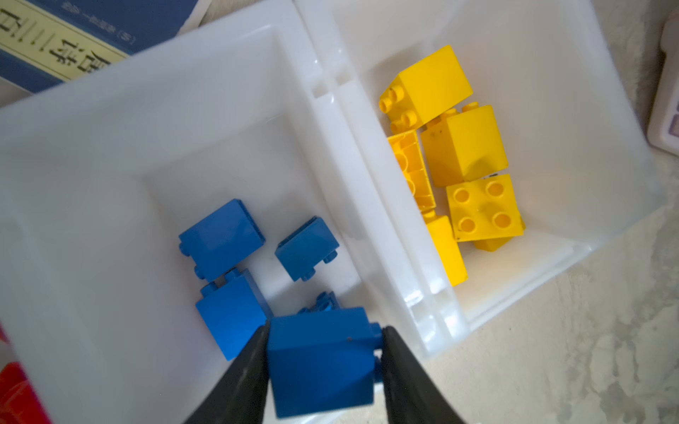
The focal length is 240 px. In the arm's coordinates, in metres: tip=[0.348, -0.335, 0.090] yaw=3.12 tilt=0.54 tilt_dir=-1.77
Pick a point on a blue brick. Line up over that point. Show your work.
Blue brick: at (319, 363)
Where the gripper would land: (327, 343)
Error right in the image ~ -0.004 m
Error up in the image ~ -0.001 m
Image right, in the arm's axes = (cos(yaw), sin(yaw)) = (cos(3.12), sin(3.12)) = (-1.000, 0.022)
Image up, in the arm's axes = (-sin(yaw), cos(yaw)) = (-0.022, -1.000)
Move = error right * image right + error up * image up = -0.004 * (-1.000, 0.022) + (-0.001) * (-0.022, -1.000) = (0.004, 0.001) m
New position = tip + move = (0.348, -0.335) + (0.004, 0.001) = (0.352, -0.334) m
Length of the move = sqrt(0.004**2 + 0.001**2) = 0.004 m
Lined up before moving (within 0.02 m)? 0.004 < 0.02, so yes
